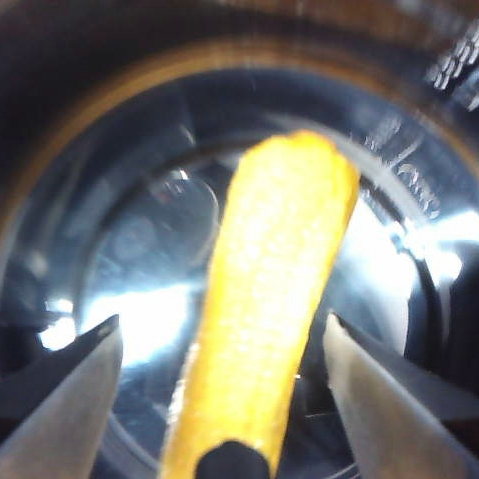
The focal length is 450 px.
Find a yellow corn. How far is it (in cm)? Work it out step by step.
Location: (282, 300)
Edges: (204, 296), (311, 327)
Apparent span = sqrt((311 - 204)^2 + (327 - 296)^2) = 111 px
Physical span ≈ 3.1 cm
Depth = focal length * physical span / apparent span = 450 * 3.1 / 111 = 12.6 cm
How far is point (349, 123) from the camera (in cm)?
17.3
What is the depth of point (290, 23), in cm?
14.8
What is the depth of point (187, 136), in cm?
17.5
